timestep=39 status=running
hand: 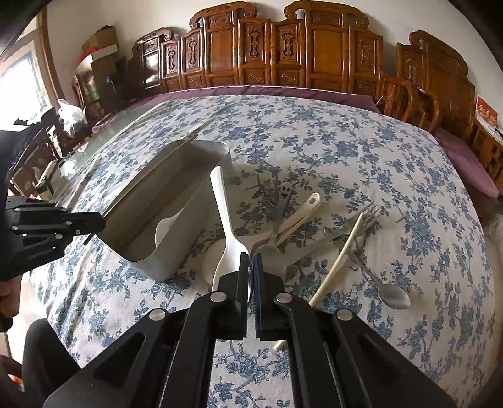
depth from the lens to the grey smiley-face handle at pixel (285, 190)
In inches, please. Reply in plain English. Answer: About 11 in.
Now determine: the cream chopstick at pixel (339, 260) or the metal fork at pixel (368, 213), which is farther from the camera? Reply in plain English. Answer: The metal fork sits farther back.
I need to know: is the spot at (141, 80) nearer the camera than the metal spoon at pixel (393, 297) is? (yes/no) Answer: no
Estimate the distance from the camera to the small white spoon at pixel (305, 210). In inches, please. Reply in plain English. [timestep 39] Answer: The depth is 10 in.
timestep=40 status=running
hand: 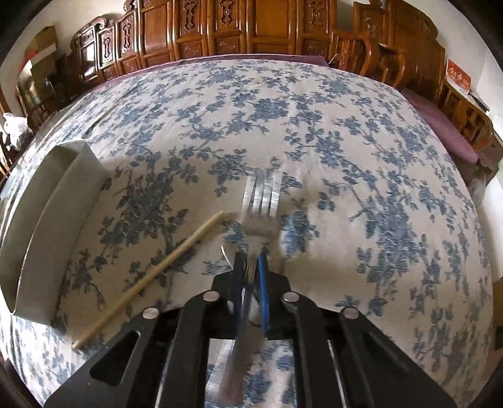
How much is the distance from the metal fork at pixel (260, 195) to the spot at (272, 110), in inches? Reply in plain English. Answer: Approximately 6 in.
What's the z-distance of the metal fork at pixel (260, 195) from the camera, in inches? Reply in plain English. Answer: Depth: 6 in.
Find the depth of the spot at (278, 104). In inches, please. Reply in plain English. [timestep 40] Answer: Close to 10 in.
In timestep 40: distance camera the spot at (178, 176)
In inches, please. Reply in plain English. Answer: It's roughly 7 in from the lens.
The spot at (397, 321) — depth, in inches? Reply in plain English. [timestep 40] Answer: Estimated at 4 in.
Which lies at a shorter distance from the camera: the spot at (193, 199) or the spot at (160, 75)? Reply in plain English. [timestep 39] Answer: Closer: the spot at (193, 199)
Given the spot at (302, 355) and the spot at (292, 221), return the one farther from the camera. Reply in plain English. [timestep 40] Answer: I think the spot at (292, 221).
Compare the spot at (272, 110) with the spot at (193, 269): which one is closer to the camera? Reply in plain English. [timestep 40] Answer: The spot at (193, 269) is nearer the lens.
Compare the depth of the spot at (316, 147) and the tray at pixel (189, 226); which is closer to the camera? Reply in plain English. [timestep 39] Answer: The tray at pixel (189, 226) is closest.
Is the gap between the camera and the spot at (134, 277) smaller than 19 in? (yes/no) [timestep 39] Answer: yes
